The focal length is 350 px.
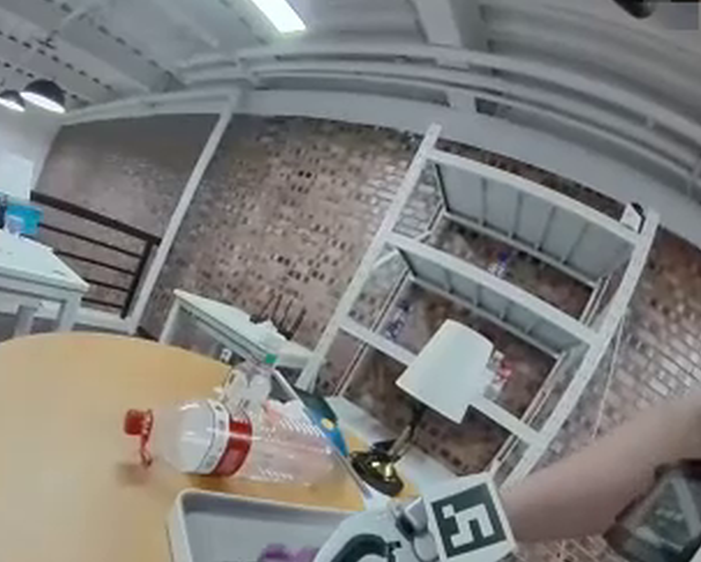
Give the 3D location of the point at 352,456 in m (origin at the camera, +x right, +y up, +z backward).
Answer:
(0.023, -0.396, -0.749)

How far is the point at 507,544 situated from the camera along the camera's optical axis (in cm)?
22.3

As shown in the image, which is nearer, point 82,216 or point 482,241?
point 482,241

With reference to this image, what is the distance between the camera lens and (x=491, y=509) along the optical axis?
0.809ft

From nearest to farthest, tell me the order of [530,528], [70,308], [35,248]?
[530,528], [70,308], [35,248]

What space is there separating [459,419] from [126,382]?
2.193 feet

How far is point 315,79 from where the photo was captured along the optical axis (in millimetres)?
2833

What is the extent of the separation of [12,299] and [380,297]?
187.9cm

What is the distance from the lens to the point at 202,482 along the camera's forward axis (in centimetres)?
37.2

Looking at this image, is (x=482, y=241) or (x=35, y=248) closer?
(x=35, y=248)

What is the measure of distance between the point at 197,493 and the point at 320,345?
126.8cm

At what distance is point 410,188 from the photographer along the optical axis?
1636mm

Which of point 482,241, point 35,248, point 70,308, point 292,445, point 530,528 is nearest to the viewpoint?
point 530,528

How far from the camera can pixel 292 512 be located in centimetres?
38.6

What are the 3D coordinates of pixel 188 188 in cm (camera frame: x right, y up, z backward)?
(-144.4, 94.2, -313.9)

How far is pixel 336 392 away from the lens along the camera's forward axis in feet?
6.929

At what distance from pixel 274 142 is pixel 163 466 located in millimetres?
2985

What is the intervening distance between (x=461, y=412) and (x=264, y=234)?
2.290m

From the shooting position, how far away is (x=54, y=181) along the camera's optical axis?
183.10 inches

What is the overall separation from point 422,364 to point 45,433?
68.9cm

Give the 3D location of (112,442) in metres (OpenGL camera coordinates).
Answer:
(-0.298, -0.196, -0.338)

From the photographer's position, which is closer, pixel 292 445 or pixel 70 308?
pixel 292 445

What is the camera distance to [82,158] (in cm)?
444.0
